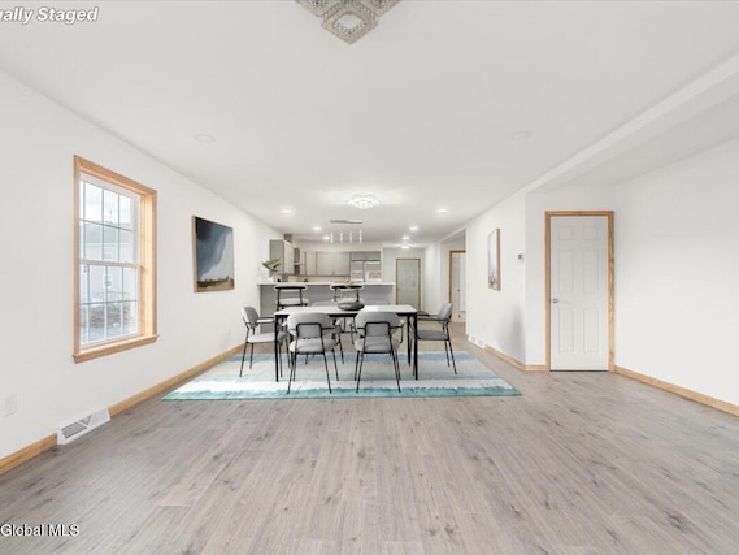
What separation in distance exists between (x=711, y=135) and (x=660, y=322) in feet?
6.34

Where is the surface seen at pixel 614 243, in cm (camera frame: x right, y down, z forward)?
(314, -44, 433)

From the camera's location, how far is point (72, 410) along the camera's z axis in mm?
2453

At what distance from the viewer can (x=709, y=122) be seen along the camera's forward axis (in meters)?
2.63

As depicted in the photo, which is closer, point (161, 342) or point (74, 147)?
point (74, 147)

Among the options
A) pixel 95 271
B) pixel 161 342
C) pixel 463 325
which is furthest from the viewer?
pixel 463 325

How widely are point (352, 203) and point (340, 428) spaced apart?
2.98 m

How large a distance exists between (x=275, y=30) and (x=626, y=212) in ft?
14.6

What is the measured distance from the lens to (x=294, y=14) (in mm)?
1559

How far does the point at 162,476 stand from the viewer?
6.53ft

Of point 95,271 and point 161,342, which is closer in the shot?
point 95,271

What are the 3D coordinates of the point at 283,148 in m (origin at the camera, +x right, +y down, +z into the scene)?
(-0.80, -1.20, 3.07)

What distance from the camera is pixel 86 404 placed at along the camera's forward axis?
2570 millimetres

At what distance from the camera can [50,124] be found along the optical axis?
2.29m

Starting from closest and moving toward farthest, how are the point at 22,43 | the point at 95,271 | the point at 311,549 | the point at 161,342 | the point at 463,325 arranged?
the point at 311,549 < the point at 22,43 < the point at 95,271 < the point at 161,342 < the point at 463,325

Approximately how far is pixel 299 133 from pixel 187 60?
1.01 metres

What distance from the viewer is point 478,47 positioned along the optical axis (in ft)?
5.85

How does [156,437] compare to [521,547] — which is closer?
[521,547]

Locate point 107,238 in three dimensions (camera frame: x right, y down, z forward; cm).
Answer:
(-237, -35, 294)

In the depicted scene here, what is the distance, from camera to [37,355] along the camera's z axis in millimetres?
2200

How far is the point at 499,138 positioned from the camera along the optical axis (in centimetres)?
291

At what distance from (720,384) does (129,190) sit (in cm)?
582

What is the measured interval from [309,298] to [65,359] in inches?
194
